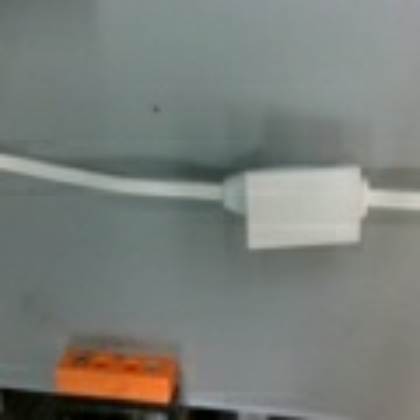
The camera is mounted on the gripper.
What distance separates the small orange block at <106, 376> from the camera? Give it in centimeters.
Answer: 25.9 centimeters.
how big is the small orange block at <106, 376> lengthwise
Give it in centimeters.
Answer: 5.9 centimeters.
